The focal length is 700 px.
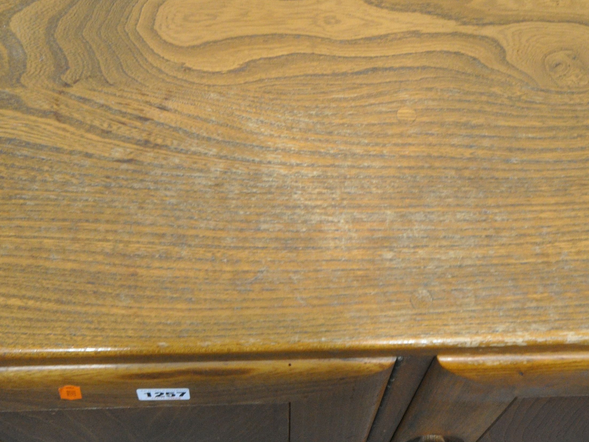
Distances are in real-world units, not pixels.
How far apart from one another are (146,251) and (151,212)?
3 cm

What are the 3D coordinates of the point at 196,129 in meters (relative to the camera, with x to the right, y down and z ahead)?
(-0.06, -0.06, 0.45)

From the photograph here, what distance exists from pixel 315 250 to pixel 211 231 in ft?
0.20

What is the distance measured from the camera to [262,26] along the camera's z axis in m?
0.49

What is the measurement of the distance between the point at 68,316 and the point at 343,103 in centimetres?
21

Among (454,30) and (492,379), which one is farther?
(454,30)

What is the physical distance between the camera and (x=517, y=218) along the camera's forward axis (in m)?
0.41

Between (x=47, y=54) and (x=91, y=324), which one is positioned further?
(x=47, y=54)

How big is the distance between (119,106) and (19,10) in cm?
11

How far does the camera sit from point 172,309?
390 mm

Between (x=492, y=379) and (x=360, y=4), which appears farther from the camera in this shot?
(x=360, y=4)

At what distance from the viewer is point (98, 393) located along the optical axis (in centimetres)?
43

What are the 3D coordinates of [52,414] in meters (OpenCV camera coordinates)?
(-0.16, 0.13, 0.48)

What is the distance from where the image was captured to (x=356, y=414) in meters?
0.48

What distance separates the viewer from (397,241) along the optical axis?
1.33 ft

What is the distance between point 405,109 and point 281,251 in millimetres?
130

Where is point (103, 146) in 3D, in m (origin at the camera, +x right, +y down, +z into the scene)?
(-0.12, -0.05, 0.45)

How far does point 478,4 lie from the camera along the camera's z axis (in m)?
0.49

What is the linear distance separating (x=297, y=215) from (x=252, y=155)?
5 cm

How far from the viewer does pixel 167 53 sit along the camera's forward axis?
48cm

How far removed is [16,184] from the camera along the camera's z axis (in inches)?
17.1
